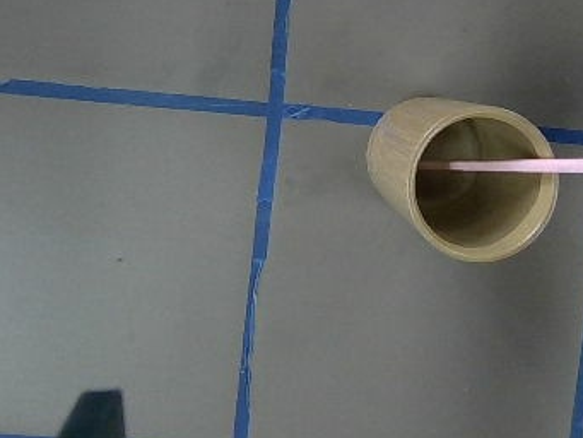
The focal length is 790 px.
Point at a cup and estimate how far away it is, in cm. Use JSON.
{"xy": [479, 216], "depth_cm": 47.6}
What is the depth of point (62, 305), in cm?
53.0
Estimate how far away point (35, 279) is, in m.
0.527
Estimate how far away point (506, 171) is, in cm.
47.8
